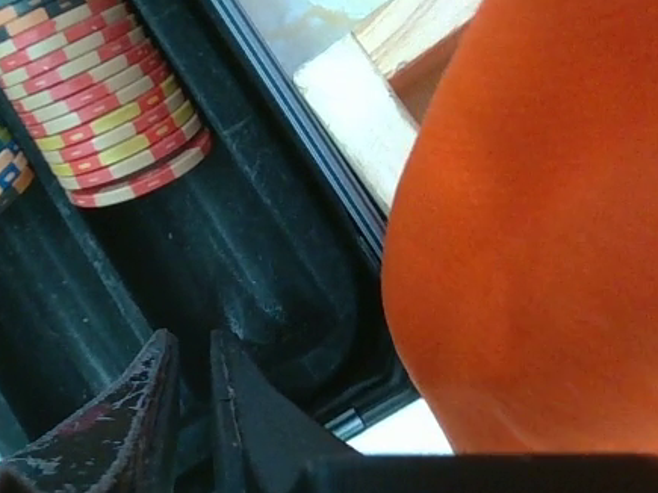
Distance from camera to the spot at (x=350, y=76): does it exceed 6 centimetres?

yes

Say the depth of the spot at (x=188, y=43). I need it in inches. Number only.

6.0

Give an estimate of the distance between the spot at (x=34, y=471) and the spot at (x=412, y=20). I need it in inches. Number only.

4.5

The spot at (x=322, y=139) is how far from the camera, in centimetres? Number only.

14.1

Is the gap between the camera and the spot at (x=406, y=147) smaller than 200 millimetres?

yes

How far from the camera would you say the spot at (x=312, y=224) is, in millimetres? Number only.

155

